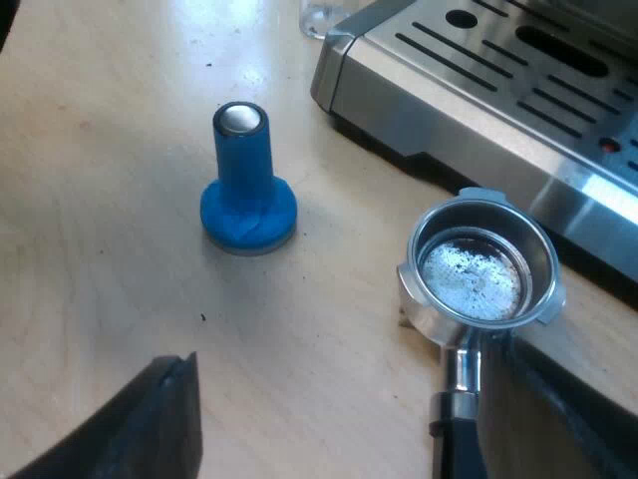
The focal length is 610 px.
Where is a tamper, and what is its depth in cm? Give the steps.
Position in the image: (247, 185)
Endpoints: (248, 103), (248, 251)
Size in pixels = 251 - 103 = 148 px
Real size ≈ 7.3 cm
Depth = focal length · real size / size in pixels = 610 · 7.3 / 148 = 30.1 cm
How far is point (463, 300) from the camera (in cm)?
25.2
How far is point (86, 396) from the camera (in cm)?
26.3
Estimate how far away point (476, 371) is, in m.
0.24
